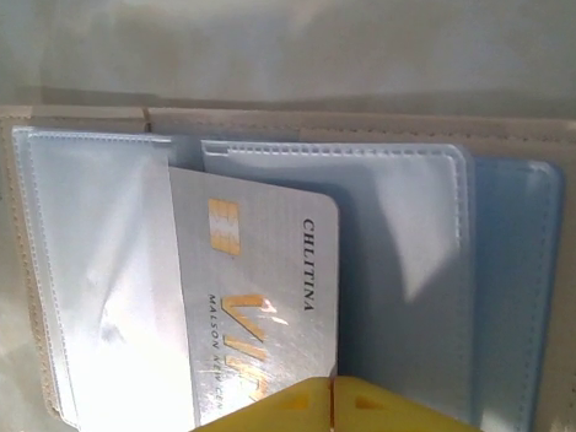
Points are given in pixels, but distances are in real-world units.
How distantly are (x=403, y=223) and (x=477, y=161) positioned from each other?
0.053ft

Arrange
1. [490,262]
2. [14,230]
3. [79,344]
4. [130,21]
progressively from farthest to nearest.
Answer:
1. [14,230]
2. [79,344]
3. [130,21]
4. [490,262]

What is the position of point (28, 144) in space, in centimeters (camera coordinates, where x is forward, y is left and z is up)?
(13.8, 7.1, 2.0)

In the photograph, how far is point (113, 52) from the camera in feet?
0.419

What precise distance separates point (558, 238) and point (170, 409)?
104 mm

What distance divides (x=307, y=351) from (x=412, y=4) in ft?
0.224

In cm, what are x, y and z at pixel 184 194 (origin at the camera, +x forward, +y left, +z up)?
(10.7, 2.2, 0.5)

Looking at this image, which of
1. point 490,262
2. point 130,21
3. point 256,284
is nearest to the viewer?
point 490,262

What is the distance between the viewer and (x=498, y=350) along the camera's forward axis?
81 millimetres

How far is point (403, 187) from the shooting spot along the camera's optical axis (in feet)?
0.267

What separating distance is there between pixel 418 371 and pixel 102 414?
10.5cm

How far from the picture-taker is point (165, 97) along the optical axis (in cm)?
12.1

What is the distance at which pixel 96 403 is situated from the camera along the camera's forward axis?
0.491ft

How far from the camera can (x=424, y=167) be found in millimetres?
79

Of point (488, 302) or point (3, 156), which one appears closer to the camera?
point (488, 302)

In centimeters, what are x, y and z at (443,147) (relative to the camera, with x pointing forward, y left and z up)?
(7.7, -2.5, 1.1)

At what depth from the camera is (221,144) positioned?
10.0cm

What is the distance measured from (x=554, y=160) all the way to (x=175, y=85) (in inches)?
3.36

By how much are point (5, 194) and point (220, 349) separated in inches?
4.15

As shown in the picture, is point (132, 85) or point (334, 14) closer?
point (334, 14)

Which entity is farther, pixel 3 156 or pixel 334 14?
pixel 3 156

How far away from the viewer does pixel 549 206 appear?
0.237 feet

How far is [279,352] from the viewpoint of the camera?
0.101 meters
